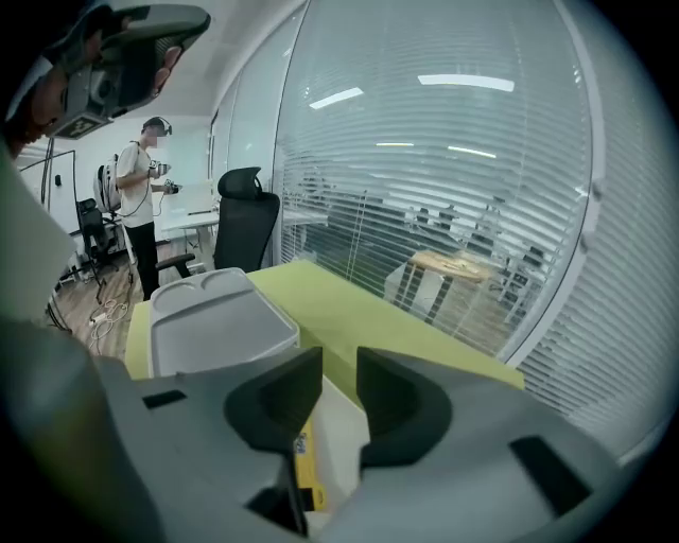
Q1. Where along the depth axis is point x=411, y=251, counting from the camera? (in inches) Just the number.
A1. 14.5

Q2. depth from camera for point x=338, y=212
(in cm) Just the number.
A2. 49.5

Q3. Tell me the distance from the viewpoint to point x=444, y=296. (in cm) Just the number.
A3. 32.9

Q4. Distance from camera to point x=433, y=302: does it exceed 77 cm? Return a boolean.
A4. false

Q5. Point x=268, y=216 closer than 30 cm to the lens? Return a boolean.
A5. false

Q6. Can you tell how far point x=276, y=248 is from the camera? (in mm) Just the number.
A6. 827

